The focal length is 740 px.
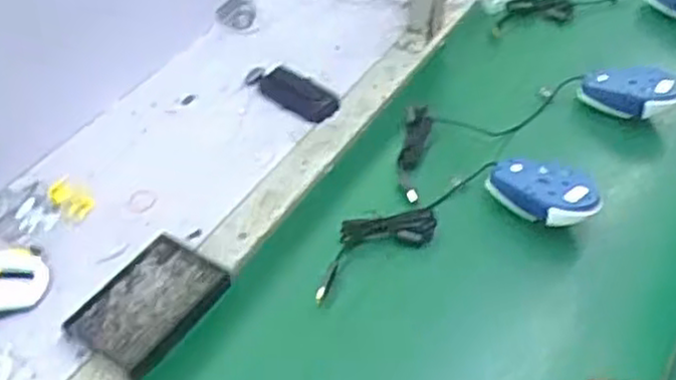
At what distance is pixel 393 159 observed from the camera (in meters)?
0.842

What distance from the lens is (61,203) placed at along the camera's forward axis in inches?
31.42

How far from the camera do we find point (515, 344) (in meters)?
0.692

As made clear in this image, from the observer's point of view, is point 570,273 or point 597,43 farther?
point 597,43

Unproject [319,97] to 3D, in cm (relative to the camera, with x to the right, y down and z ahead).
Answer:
(-2.2, -11.5, 92.1)

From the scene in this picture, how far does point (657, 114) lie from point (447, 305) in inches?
14.61

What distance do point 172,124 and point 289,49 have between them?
0.658 ft

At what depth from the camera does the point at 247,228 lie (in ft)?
2.570

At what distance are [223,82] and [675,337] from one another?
59.4 cm

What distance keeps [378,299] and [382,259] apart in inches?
1.75

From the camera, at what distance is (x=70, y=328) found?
26.82 inches

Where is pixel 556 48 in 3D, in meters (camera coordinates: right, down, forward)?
(0.297, -0.192, 1.006)

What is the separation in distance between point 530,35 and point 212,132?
45.7cm

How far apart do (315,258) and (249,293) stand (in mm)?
76

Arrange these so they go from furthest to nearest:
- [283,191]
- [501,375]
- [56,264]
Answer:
[283,191], [56,264], [501,375]

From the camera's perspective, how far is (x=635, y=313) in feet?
2.354

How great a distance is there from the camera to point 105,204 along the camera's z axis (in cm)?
80.6

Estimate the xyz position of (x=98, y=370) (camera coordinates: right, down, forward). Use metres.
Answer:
(-0.212, 0.160, 0.659)

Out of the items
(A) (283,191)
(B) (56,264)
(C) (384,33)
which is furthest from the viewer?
(C) (384,33)

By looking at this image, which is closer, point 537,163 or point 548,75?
point 537,163

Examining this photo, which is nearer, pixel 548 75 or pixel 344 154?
pixel 344 154

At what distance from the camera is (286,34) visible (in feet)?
3.338

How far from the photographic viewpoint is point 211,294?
2.316 ft
